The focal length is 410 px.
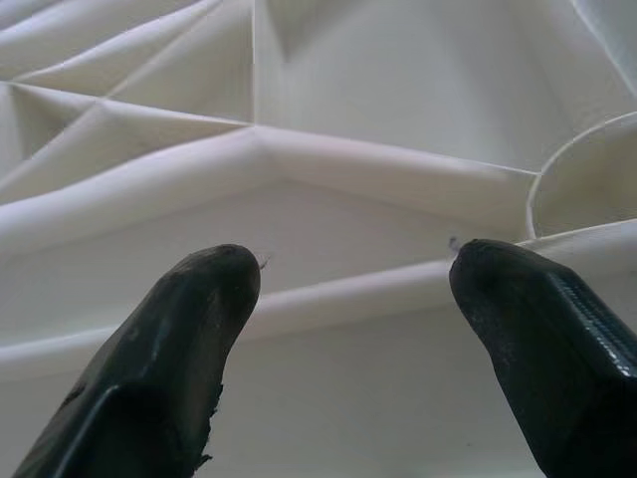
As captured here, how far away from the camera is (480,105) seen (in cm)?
15.7

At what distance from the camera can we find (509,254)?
0.081m

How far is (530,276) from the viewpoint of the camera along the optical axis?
71 mm

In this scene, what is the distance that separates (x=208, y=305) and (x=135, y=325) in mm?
12

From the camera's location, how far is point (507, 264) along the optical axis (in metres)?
0.078

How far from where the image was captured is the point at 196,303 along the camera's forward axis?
0.222 ft

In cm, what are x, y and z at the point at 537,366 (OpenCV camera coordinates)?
(3.6, 2.1, 6.7)

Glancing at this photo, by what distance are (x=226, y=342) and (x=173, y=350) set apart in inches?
0.82

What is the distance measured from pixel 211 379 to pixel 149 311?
18mm

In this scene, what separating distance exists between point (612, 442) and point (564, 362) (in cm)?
1.1

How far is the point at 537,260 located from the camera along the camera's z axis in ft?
0.245

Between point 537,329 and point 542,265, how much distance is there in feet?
0.041

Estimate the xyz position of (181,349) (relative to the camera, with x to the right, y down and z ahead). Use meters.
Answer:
(-0.022, 0.017, 0.062)

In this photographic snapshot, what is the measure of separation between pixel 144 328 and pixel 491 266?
0.217 ft

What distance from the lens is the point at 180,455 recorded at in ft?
0.203

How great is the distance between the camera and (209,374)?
7.2 cm

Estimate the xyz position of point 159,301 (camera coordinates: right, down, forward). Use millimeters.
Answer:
(-27, 10, 66)

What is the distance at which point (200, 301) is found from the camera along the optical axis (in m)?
0.069
